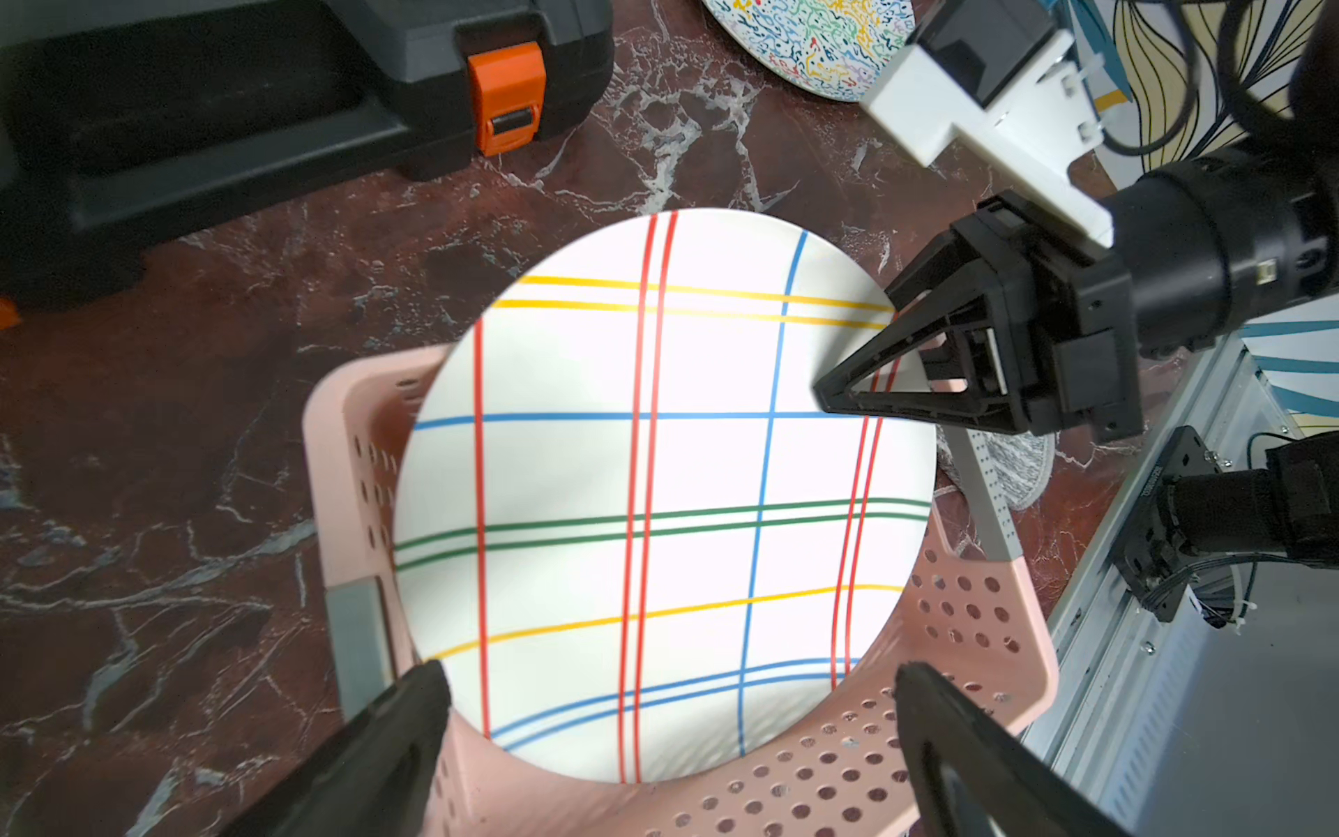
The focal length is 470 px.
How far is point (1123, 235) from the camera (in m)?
0.163
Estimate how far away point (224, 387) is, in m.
0.210
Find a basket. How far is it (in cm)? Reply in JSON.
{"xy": [820, 782], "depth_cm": 21.1}
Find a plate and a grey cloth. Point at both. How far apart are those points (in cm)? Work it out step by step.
Plate: pixel (625, 437), depth ≈ 19.6 cm
Grey cloth: pixel (1025, 455), depth ≈ 33.9 cm
Gap in the image plane ≈ 27.7 cm
Depth gap = 33.9 - 19.6 = 14.3 cm
Distance = √(gap in the image plane² + depth gap²) = √(27.7² + 14.3²) = 31.2 cm
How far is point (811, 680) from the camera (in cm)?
24.9
